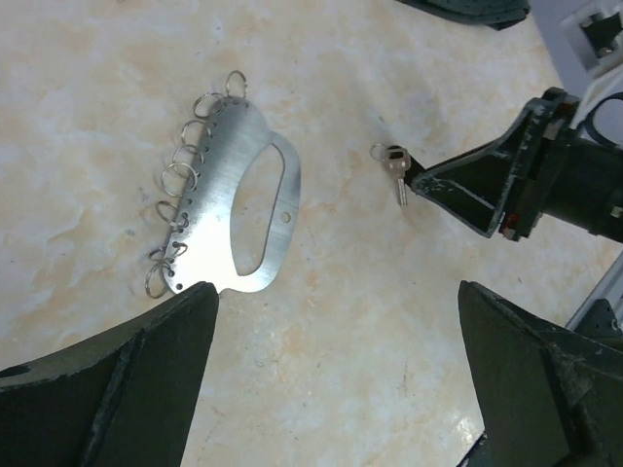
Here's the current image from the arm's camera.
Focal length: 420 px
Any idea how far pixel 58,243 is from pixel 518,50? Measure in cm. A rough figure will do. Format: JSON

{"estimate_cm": 57}

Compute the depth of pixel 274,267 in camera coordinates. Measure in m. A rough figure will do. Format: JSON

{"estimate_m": 0.31}

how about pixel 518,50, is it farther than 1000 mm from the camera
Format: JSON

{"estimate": false}

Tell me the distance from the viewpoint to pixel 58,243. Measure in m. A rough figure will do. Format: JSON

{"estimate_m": 0.24}

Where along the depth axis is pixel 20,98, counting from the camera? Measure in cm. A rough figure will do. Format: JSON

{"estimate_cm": 25}

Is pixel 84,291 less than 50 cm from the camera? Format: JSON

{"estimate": true}

